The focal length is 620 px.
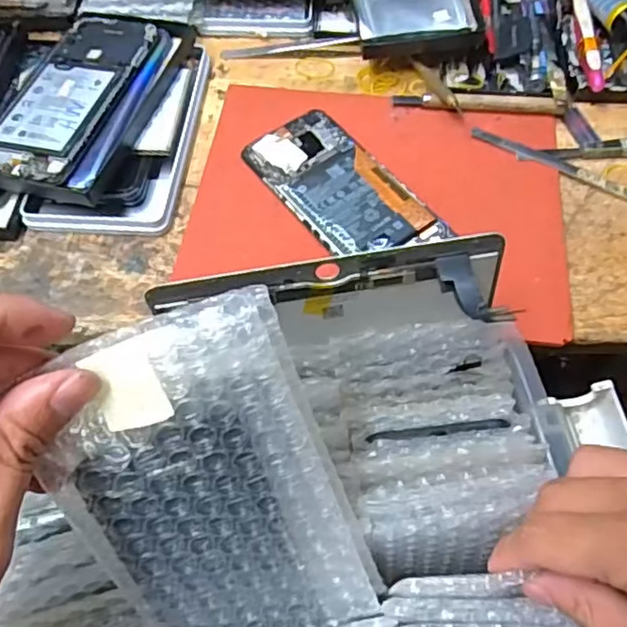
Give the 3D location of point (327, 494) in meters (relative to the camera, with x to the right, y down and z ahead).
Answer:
(0.006, 0.074, 0.259)

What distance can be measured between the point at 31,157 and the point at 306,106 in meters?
0.195

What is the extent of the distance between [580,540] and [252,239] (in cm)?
26.6

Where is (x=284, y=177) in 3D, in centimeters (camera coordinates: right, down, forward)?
(-2.0, -9.5, 42.8)

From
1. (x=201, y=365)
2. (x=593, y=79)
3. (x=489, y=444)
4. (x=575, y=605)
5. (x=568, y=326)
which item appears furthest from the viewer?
(x=593, y=79)

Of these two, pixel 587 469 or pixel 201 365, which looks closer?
pixel 201 365

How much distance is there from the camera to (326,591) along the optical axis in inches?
11.06

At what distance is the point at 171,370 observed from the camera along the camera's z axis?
0.725 ft

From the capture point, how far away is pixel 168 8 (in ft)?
1.587

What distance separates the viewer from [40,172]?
15.94 inches

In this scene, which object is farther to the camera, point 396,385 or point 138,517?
point 396,385

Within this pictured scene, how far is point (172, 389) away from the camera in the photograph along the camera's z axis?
0.223 meters

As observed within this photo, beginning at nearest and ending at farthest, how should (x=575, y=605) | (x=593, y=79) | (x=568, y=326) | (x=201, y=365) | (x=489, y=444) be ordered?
(x=201, y=365) < (x=575, y=605) < (x=489, y=444) < (x=568, y=326) < (x=593, y=79)

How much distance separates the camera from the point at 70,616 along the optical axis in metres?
0.285

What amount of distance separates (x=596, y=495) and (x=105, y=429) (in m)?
0.193

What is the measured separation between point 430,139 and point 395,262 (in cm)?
20.2

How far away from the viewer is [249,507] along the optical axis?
25.0 cm

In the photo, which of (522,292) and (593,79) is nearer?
(522,292)

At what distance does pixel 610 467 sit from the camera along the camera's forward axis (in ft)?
0.891

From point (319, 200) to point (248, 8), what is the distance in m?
0.205

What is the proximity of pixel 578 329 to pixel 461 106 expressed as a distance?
185mm

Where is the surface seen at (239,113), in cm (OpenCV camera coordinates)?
(-5.6, -15.2, 46.4)

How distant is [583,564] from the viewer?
0.231 meters
